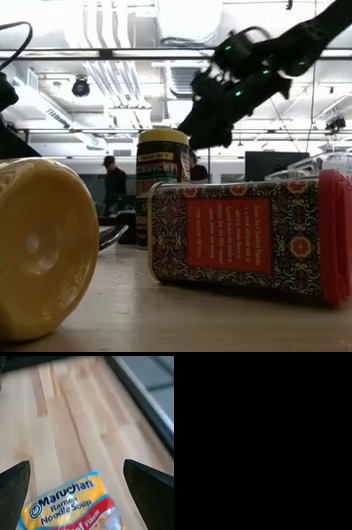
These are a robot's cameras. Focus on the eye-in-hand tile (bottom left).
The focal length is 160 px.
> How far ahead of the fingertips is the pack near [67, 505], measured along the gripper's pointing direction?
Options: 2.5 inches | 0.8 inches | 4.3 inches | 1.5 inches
2.5 inches
